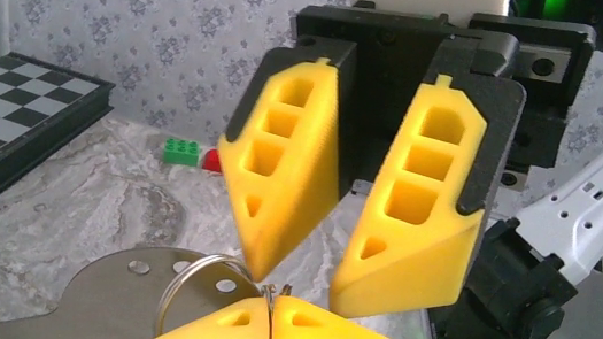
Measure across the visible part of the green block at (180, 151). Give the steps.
Physical span ≈ 4.9 cm
Endpoints: (163, 150), (199, 153)
Span in the image = √((199 - 163)² + (153 - 150)²) = 36 px
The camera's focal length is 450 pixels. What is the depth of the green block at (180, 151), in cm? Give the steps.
Depth = focal length · physical span / span in the image = 450 · 4.9 / 36 = 61.2 cm
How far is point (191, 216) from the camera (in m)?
0.54
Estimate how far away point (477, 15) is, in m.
0.14
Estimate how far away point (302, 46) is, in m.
0.15
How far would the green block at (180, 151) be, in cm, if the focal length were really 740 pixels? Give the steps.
Depth = focal length · physical span / span in the image = 740 · 4.9 / 36 = 100.7 cm
